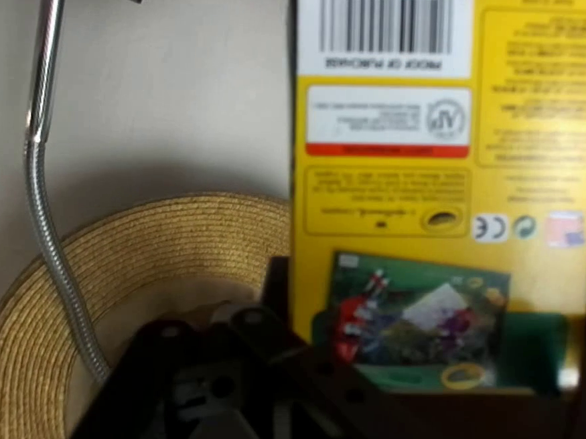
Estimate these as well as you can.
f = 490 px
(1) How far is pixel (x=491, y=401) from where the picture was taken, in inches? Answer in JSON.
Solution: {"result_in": 3.6}
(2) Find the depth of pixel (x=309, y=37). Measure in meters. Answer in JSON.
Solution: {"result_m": 0.110}
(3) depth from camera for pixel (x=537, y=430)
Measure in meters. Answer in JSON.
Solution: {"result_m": 0.084}
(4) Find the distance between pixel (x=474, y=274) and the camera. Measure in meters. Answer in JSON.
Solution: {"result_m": 0.116}
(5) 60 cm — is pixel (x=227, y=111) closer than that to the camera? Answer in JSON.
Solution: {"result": true}
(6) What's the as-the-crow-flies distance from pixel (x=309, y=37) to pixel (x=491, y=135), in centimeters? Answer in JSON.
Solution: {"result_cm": 4.8}
